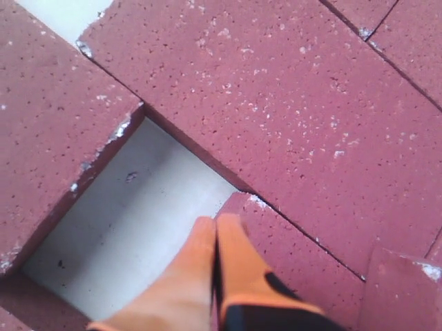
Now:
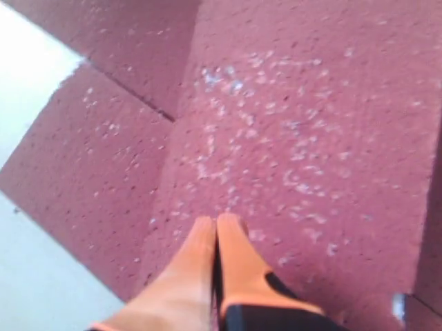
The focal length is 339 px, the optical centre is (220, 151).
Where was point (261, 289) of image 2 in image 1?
on the gripper
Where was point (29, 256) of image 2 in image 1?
out of view
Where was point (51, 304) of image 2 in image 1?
out of view
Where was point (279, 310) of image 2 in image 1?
on the gripper
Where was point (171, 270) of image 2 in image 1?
on the gripper
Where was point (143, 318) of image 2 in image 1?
on the gripper
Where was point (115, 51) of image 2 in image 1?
out of view
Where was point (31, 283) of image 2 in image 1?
out of view
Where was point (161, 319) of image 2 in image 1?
on the gripper
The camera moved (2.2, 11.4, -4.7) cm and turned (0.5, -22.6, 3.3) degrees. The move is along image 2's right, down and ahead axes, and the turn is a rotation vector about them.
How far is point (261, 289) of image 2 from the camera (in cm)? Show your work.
Match in image 1: it moves with the camera, so can't triangulate
Depth by eye ≈ 7.3 cm
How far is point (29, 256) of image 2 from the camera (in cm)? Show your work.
Match in image 1: out of view, so can't triangulate
Depth by eye ≈ 29.9 cm
